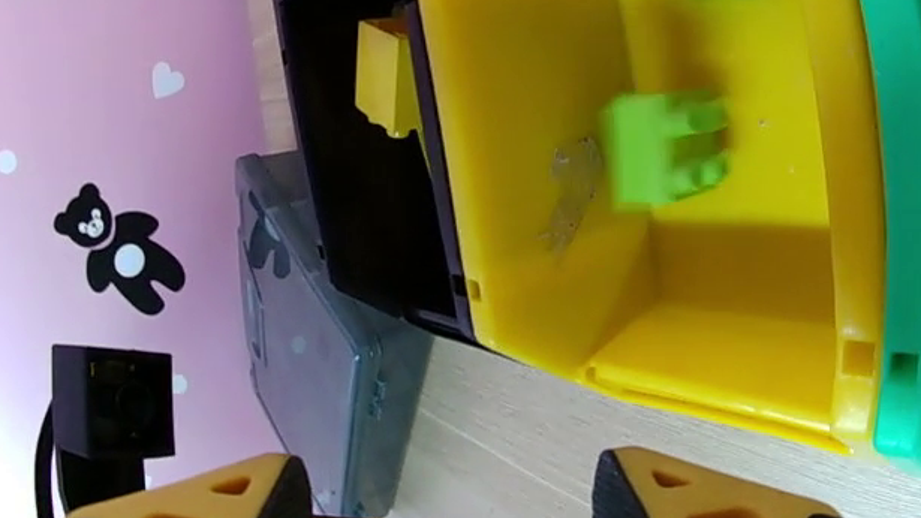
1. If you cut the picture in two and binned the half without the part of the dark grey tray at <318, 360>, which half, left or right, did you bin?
right
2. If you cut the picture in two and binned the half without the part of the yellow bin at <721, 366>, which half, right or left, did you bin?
left
